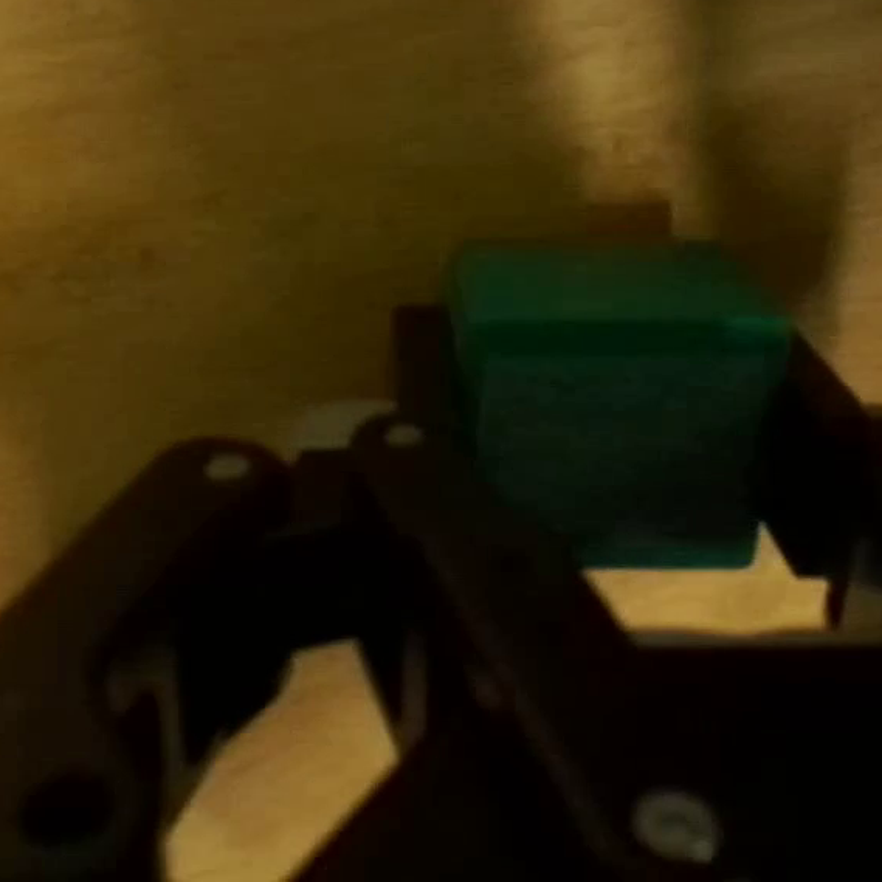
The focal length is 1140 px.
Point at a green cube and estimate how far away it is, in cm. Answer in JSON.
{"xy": [622, 301], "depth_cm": 15.0}
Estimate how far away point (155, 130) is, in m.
0.17
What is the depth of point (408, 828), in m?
0.08
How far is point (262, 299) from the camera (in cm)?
18.2
